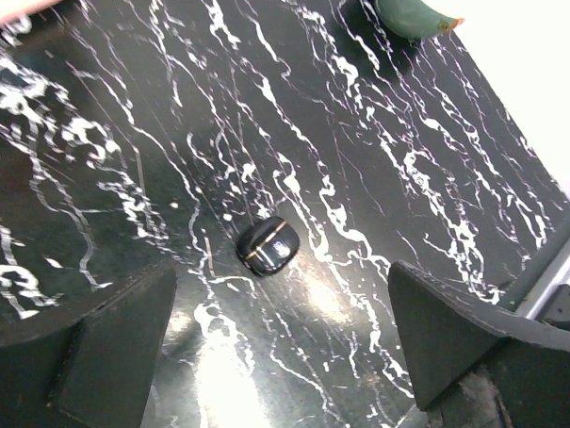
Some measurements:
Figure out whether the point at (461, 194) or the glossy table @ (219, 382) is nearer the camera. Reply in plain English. Of the glossy table @ (219, 382) and the point at (461, 194), the shallower in depth is the glossy table @ (219, 382).
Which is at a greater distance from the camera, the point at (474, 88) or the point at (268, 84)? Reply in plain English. Comparing how far the point at (474, 88) and the point at (268, 84) are from the camera, the farther is the point at (474, 88).
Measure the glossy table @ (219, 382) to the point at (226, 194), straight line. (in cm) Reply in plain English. The vector from the glossy table @ (219, 382) to the point at (226, 194) has a length of 16.4cm.
